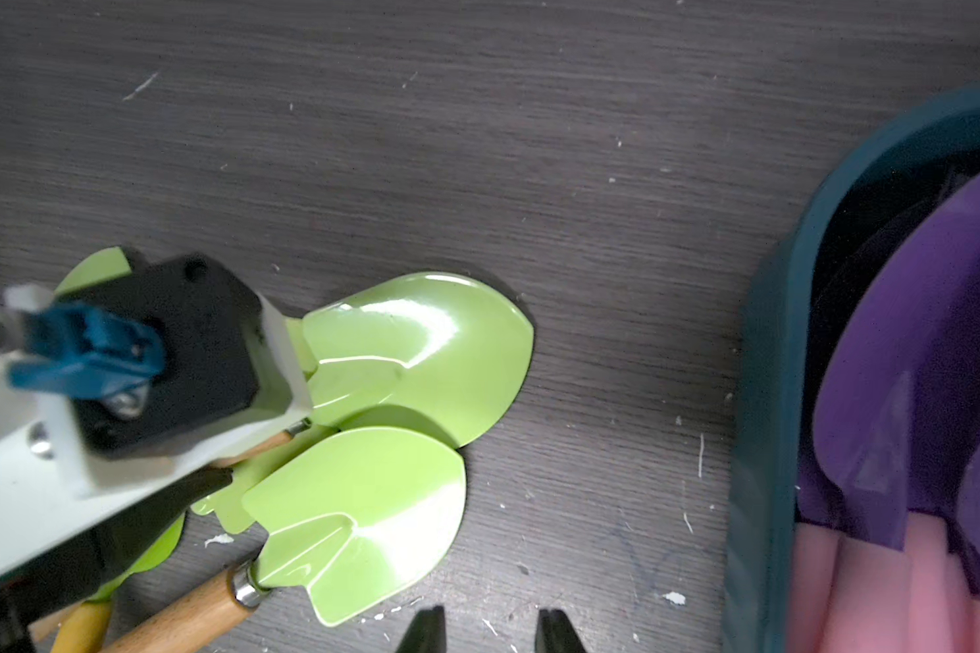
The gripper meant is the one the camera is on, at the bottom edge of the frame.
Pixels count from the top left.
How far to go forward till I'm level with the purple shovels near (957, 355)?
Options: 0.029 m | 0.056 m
0.056 m
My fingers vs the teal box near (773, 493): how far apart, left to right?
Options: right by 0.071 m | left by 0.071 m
right by 0.071 m
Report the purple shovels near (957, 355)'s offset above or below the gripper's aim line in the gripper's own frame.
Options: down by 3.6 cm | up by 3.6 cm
up by 3.6 cm
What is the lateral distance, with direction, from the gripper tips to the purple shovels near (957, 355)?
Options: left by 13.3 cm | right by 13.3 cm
right by 13.3 cm
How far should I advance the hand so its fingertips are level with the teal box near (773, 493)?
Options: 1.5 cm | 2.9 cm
2.9 cm
